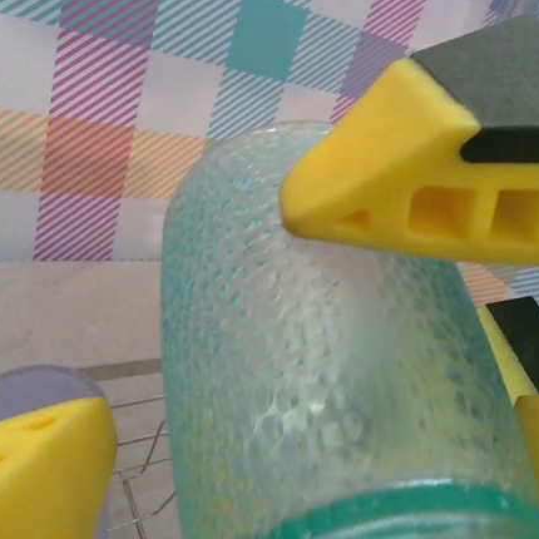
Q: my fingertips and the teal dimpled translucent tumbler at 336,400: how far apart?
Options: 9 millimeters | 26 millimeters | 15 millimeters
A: 26 millimeters
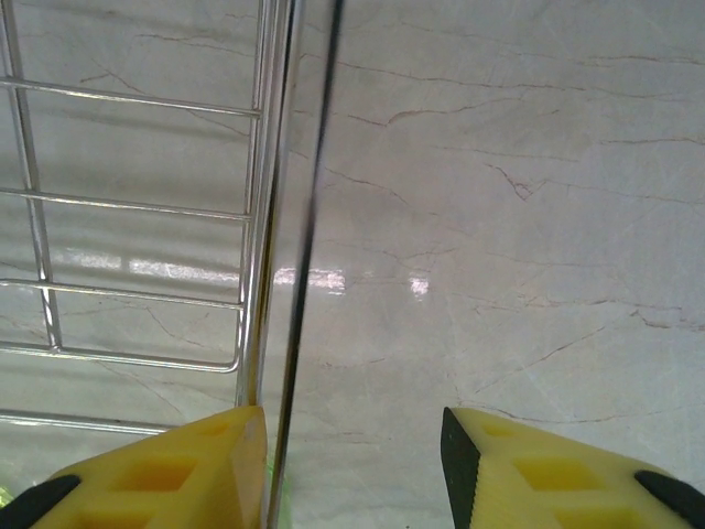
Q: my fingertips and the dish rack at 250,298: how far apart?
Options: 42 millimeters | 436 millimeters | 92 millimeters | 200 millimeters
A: 92 millimeters
